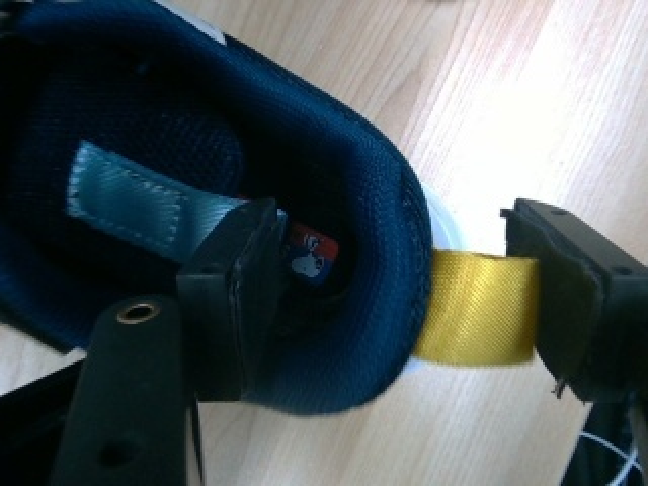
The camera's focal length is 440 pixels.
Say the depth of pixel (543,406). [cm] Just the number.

16.7

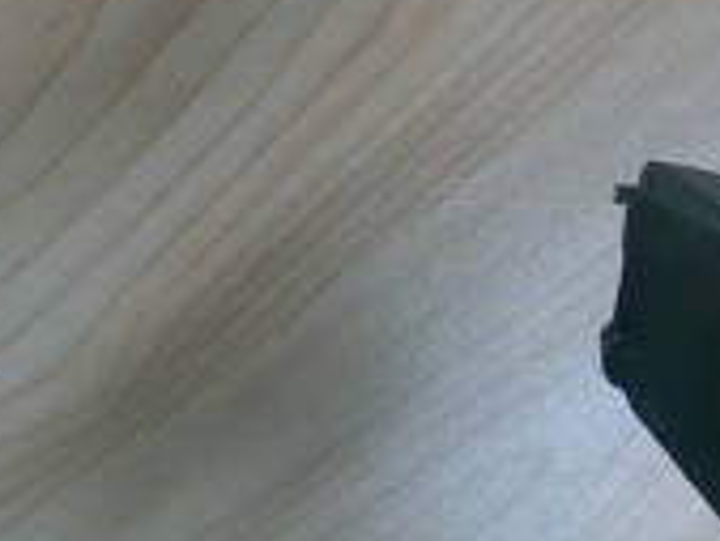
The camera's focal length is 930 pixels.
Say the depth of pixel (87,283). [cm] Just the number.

16.6

